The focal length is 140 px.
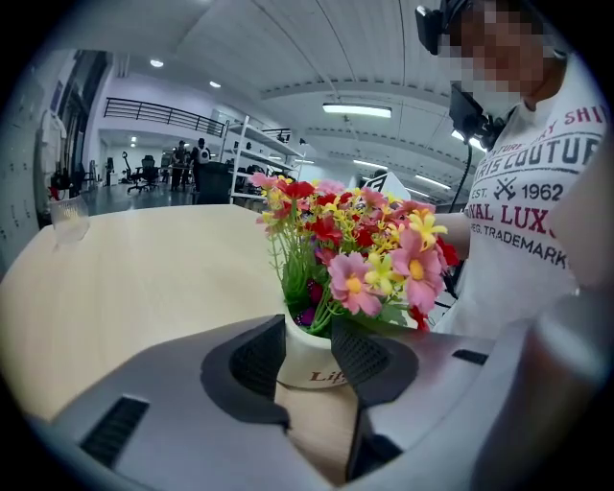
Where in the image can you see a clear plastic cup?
(70, 218)

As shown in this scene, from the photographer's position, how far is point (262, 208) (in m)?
3.55

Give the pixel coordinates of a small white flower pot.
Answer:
(309, 363)
